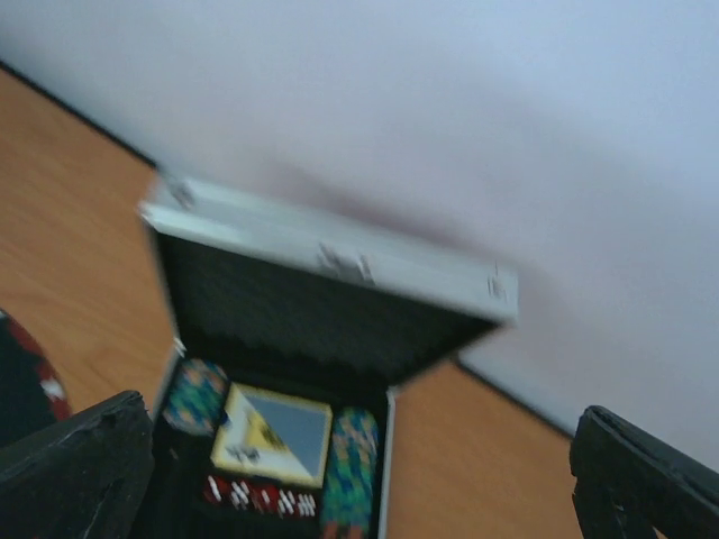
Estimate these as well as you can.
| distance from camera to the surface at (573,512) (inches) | 17.4 |
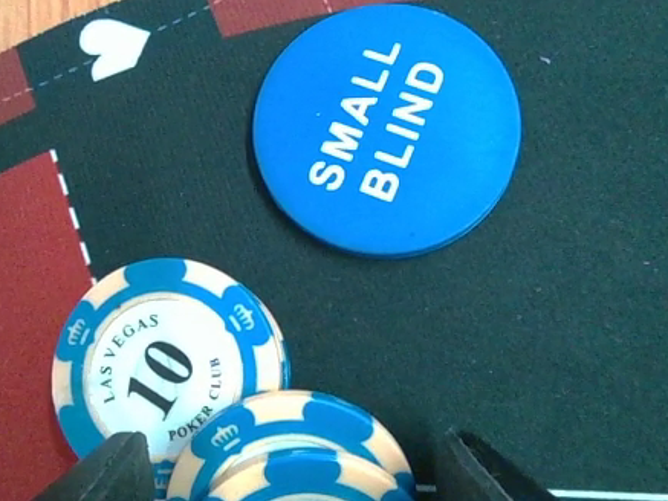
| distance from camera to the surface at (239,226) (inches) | 4.4 |
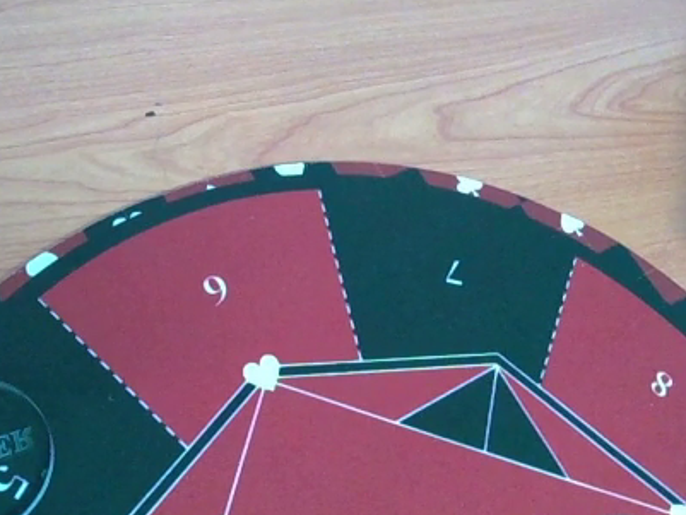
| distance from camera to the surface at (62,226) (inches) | 11.2 |
